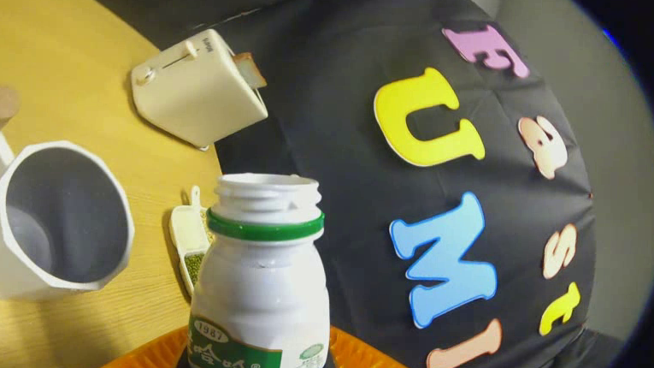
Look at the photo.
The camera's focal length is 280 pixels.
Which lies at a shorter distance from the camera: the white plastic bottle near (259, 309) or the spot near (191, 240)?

white plastic bottle

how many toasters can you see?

There is one toaster.

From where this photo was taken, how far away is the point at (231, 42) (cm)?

86.7

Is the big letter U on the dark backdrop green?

No, the big letter U is yellow.

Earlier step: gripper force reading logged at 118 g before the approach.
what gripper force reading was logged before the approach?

118 g

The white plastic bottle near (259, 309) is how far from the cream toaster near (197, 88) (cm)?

38.7

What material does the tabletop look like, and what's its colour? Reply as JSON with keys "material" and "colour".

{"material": "wood", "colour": "yellowish tan"}

